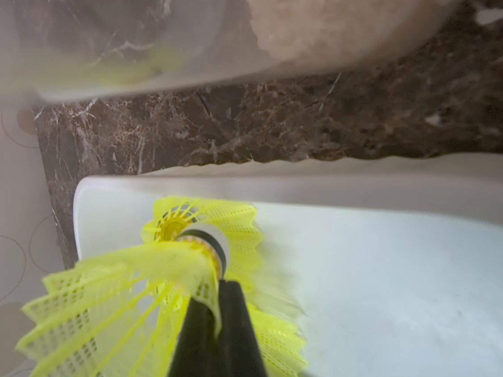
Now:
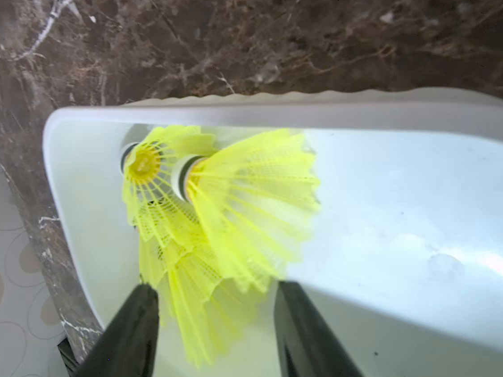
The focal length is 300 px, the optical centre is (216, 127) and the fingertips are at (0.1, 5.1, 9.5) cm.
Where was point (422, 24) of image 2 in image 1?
[477, 131]
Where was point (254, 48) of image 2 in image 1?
[284, 134]
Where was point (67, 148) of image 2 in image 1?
[97, 212]
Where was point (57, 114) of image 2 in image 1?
[84, 182]
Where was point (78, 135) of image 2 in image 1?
[107, 202]
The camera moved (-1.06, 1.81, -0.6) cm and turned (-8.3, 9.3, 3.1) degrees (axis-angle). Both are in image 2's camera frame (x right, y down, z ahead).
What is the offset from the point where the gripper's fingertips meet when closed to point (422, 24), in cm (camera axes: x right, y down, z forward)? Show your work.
Same point in image 1: (477, 131)
Lens distortion: small, but non-square pixels can throw off triangulation
Estimated depth ≈ 10.8 cm
Right of the camera ≈ 7.4 cm
Down from the camera ≈ -3.5 cm
Offset = (right, down, depth) − fingertips = (7.4, -3.5, 10.8) − (0.1, 5.1, 9.5) = (7.3, -8.6, 1.3) cm
Would closing now pinch that exact spot? no
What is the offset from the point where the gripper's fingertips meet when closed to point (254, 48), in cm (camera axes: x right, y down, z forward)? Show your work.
Same point in image 1: (284, 134)
Lens distortion: small, but non-square pixels can throw off triangulation
Estimated depth ≈ 15.1 cm
Right of the camera ≈ 1.9 cm
Down from the camera ≈ -3.7 cm
Offset = (right, down, depth) − fingertips = (1.9, -3.7, 15.1) − (0.1, 5.1, 9.5) = (1.8, -8.8, 5.6) cm
Would closing now pinch that exact spot? no
